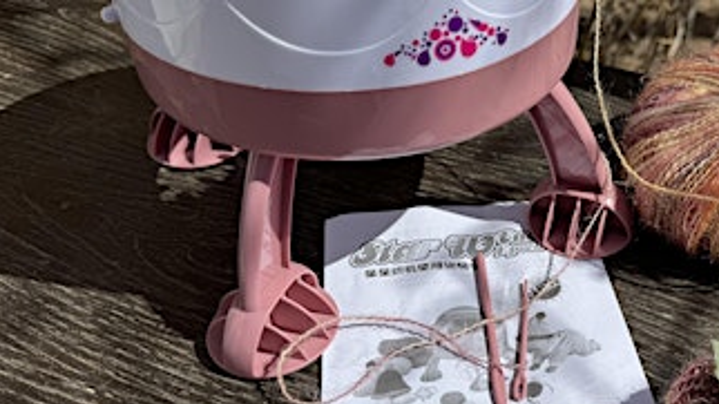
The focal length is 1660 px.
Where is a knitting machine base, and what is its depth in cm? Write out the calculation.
Location: (367, 135)
Edges: (161, 161), (590, 135)
Size in the image = √((590 - 161)² + (161 - 135)²) = 430 px
Actual size ≈ 18.2 cm
Depth = focal length × actual size / size in the image = 1660 × 18.2 / 430 = 70.3 cm
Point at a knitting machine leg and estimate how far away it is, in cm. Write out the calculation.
Location: (269, 284)
Edges: (266, 376), (271, 155)
Size in the image = √((271 - 266)² + (376 - 155)²) = 221 px
Actual size ≈ 9.5 cm
Depth = focal length × actual size / size in the image = 1660 × 9.5 / 221 = 71.4 cm
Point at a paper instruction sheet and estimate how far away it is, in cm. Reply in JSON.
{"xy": [447, 396], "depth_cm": 71.3}
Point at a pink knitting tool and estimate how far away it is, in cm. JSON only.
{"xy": [499, 393], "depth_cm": 71.1}
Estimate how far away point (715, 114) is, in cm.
74.9
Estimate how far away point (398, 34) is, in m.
0.64
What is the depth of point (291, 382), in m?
0.72
